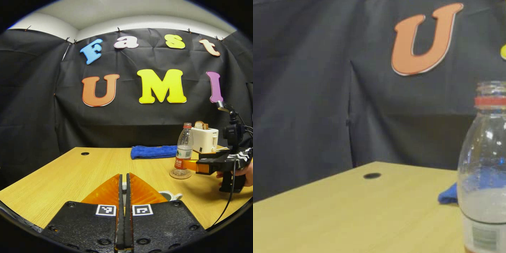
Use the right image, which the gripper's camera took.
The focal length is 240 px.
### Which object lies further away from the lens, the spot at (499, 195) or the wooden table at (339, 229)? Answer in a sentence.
Between the wooden table at (339, 229) and the spot at (499, 195), the one that lies farther from the camera is the wooden table at (339, 229).

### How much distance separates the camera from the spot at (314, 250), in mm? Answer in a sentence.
From the viewpoint of this photo, the spot at (314, 250) is 336 mm away.

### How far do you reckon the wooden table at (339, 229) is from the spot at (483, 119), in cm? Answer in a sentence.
Taking depth into account, the wooden table at (339, 229) and the spot at (483, 119) are 37 cm apart.

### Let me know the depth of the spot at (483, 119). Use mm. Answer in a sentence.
In camera coordinates, the spot at (483, 119) has a depth of 139 mm.

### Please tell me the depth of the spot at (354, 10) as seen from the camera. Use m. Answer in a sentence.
The distance between the lens and the spot at (354, 10) is 1.17 m.

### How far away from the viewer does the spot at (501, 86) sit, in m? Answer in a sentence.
The spot at (501, 86) appears at a camera distance of 0.14 m.

